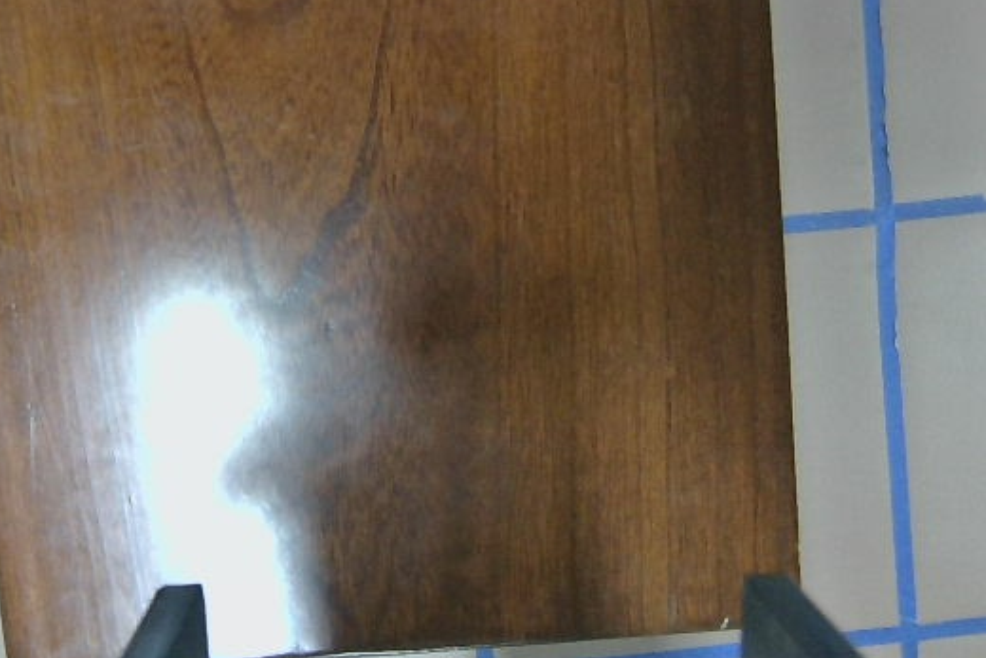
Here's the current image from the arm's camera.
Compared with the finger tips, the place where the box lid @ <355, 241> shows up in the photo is higher.
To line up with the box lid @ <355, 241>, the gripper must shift left.
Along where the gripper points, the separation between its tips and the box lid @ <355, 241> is 5 in.
